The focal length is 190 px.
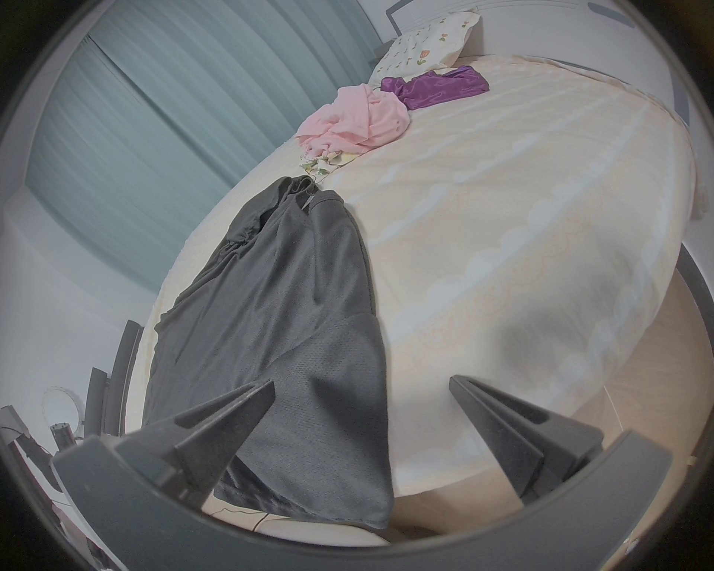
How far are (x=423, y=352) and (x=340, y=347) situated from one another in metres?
0.05

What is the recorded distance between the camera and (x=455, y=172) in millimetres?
153

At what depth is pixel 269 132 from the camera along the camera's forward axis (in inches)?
43.83

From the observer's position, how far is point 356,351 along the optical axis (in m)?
0.10

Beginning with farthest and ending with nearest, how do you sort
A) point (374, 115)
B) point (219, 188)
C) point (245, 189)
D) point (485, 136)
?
point (219, 188)
point (245, 189)
point (374, 115)
point (485, 136)

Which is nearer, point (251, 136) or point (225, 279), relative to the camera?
point (225, 279)

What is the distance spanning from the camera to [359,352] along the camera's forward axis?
10.5 centimetres

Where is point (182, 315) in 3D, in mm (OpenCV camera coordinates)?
(-384, 64, 330)

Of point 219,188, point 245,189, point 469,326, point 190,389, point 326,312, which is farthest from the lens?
point 219,188

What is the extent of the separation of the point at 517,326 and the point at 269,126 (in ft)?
5.62

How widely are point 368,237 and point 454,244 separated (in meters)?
0.07

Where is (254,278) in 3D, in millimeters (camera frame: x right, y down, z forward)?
(-125, -9, 219)

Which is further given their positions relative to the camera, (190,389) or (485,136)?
(190,389)

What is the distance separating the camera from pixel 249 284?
0.22m

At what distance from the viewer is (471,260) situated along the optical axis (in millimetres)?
108

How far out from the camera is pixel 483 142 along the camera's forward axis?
157 mm

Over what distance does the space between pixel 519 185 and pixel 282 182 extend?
306mm

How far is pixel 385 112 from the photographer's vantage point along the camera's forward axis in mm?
222

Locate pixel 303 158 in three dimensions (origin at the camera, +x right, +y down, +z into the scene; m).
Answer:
(-0.102, -0.246, 0.324)

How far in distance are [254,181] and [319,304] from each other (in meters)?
0.75

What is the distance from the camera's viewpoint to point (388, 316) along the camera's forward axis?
11.8cm

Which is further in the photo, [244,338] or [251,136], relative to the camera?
[251,136]

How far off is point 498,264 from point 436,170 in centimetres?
12.5
